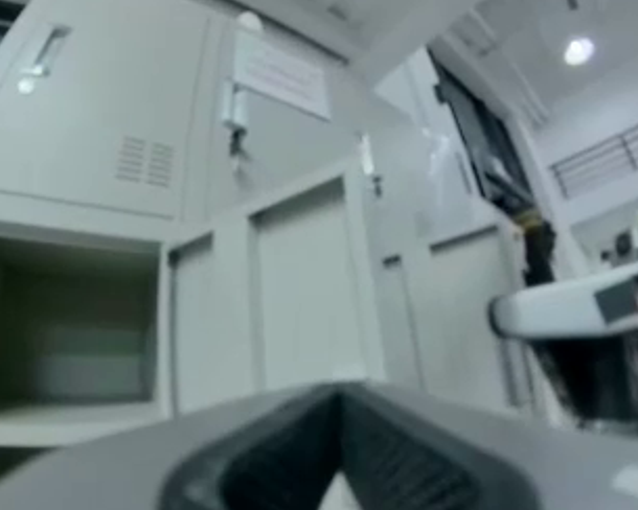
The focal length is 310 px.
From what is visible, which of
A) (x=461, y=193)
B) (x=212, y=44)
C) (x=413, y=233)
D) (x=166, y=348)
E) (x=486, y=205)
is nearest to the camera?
(x=166, y=348)

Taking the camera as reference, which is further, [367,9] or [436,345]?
[367,9]

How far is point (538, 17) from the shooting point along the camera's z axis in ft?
10.770

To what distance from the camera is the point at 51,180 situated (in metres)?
0.285

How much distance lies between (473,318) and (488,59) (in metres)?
5.367

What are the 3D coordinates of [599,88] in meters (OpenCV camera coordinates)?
(5.214, -3.024, 4.129)

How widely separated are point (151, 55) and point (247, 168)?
9.26 inches

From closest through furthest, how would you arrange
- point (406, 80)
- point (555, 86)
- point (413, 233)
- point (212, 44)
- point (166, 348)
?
1. point (166, 348)
2. point (212, 44)
3. point (413, 233)
4. point (406, 80)
5. point (555, 86)

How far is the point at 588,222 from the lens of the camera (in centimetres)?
446.0

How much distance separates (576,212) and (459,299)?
6217 mm

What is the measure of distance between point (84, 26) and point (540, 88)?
6721mm

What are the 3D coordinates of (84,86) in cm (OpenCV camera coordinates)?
(-30.9, -21.2, 32.5)

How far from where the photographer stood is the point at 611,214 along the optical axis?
415.4cm

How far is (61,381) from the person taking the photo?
513mm

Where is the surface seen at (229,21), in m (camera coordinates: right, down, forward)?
(-0.181, -0.451, 0.510)

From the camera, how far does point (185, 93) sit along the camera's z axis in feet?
1.368

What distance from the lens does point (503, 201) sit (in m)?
1.616

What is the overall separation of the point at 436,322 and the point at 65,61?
0.621m

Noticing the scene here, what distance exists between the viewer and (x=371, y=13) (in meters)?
1.444

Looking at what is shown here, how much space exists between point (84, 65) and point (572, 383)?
0.606 metres

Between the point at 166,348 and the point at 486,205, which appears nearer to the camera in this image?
the point at 166,348

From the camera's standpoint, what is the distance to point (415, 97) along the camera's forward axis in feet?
6.681

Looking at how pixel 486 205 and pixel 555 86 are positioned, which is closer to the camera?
pixel 486 205
